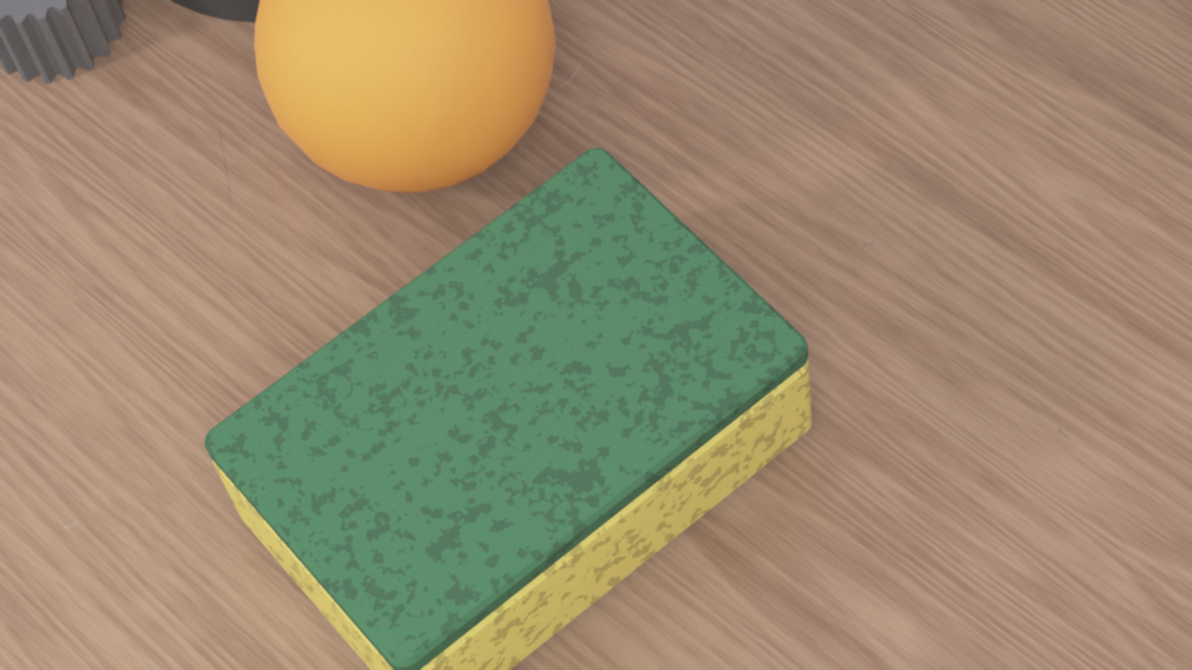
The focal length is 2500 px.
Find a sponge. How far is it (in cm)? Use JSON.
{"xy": [516, 426], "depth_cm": 50.2}
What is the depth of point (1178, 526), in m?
0.52
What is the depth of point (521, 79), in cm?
54.2
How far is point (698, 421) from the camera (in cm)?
49.8
